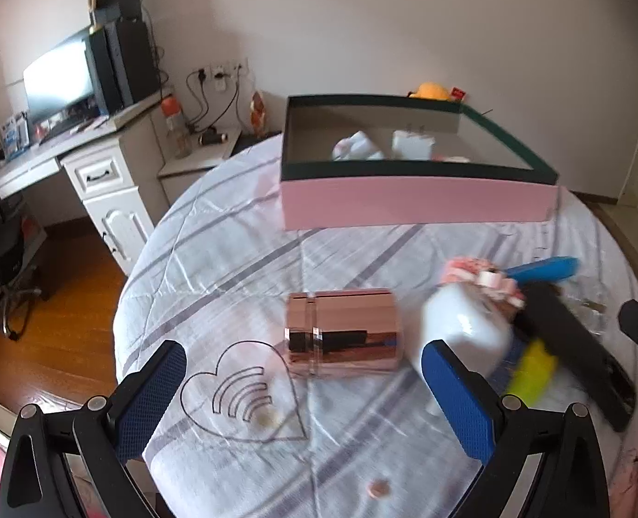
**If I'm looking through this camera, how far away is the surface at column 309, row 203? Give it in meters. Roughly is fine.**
0.22 m.

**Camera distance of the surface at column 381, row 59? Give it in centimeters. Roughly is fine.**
104 cm.

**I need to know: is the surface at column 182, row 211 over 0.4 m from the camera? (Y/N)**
N.

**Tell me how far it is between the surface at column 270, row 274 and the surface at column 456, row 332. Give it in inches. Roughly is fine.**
5 in.

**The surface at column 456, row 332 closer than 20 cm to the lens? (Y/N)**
Y.

